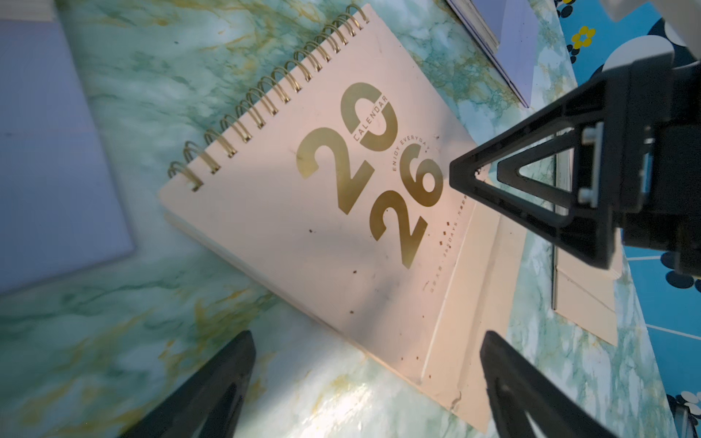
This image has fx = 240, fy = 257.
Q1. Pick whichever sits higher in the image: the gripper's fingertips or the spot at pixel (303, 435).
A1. The gripper's fingertips.

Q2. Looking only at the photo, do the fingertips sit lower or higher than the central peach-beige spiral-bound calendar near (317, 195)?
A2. Lower.

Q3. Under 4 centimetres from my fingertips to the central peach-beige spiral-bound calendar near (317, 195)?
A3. No.

